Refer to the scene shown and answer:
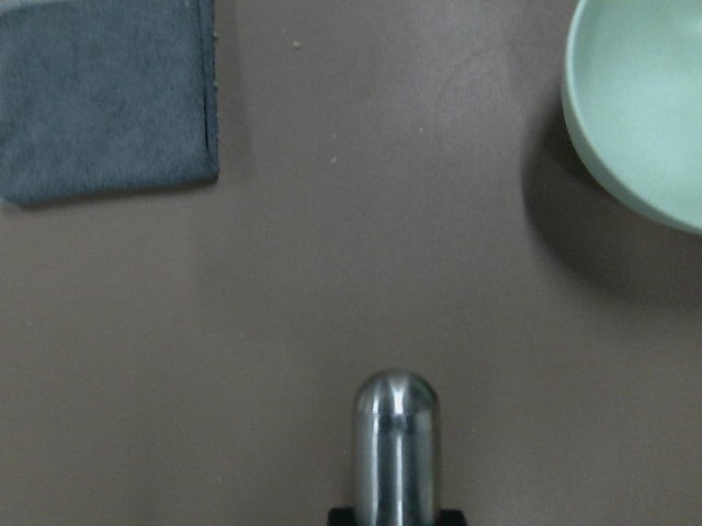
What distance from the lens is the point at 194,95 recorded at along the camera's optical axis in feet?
0.85

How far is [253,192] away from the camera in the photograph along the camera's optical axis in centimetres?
26.3

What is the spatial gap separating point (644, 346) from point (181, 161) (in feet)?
0.78

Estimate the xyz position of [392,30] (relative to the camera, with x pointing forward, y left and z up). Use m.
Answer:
(0.265, -0.021, 0.121)

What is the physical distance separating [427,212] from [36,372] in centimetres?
22.0

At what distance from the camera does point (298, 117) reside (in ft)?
0.87

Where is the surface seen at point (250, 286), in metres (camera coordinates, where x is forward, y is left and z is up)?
(0.258, 0.052, -0.013)

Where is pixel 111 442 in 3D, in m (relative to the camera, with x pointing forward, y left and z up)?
(0.257, 0.122, -0.092)

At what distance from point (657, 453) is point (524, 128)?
0.533ft

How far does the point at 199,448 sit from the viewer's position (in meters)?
0.25

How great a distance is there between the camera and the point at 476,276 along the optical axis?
0.807ft

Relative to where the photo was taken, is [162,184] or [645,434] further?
[162,184]

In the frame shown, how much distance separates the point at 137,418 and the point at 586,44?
0.895ft

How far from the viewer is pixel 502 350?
0.24 meters

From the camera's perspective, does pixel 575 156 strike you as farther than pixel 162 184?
No

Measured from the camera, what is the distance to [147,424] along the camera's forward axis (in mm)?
256

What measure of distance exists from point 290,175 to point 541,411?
0.550ft

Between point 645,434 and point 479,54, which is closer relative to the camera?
point 645,434

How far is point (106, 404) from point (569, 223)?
249mm

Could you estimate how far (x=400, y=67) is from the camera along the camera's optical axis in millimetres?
262

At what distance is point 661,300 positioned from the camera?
23.5 centimetres
